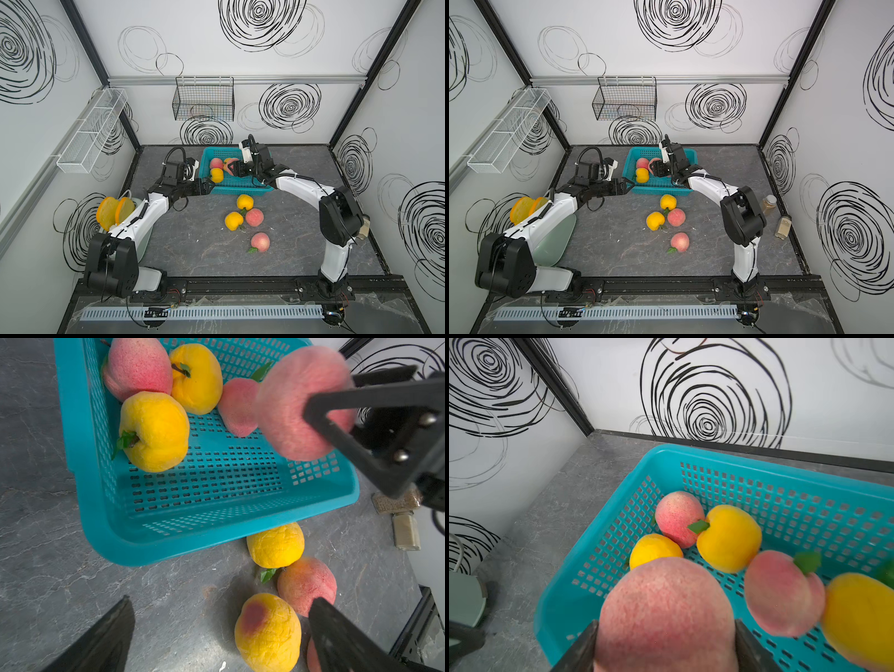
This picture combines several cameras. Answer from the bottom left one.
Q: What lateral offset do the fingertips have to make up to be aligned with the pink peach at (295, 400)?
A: Right by 5.2 centimeters.
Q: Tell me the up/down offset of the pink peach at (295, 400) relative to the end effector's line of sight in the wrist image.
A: Up by 7.6 centimeters.
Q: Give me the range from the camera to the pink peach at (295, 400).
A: About 14.5 centimeters.
